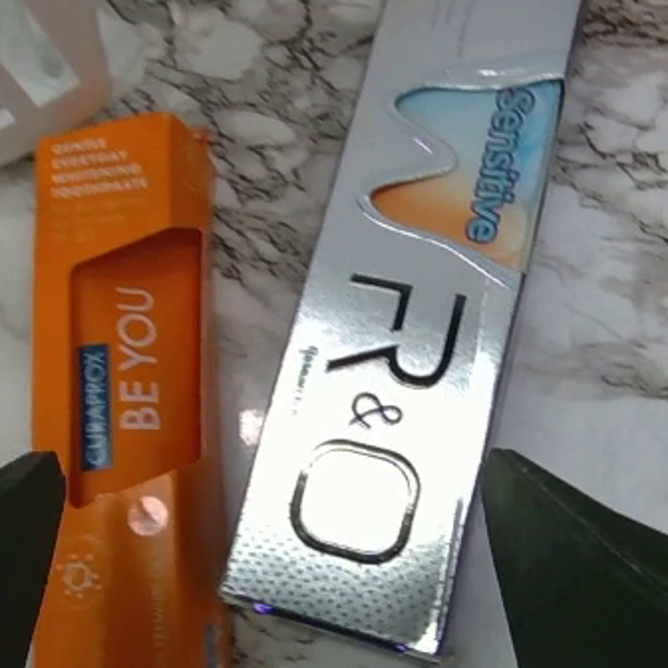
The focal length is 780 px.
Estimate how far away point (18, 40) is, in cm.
22.2
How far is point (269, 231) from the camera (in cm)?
22.5
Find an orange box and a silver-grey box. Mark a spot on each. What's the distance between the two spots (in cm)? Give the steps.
Orange box: at (132, 645), depth ~ 16.6 cm
Silver-grey box: at (380, 414), depth ~ 16.5 cm
Difference across the image ~ 7.2 cm
Depth difference = 16.6 - 16.5 = 0.1 cm
Total distance = sqrt(difference across the image**2 + depth difference**2) = sqrt(7.2**2 + 0.1**2) = 7.2 cm
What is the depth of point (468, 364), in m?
0.164
